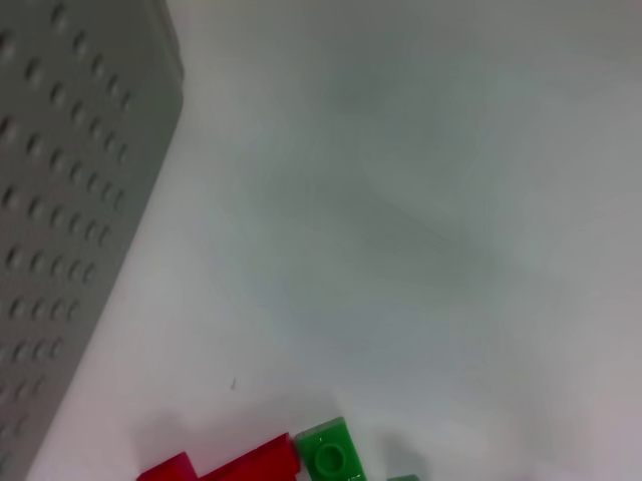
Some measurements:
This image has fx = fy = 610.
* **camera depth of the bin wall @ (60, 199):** 128 mm
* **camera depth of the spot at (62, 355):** 163 mm
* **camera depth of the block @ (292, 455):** 181 mm
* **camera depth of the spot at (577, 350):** 197 mm
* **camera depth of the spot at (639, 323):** 199 mm
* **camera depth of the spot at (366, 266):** 198 mm
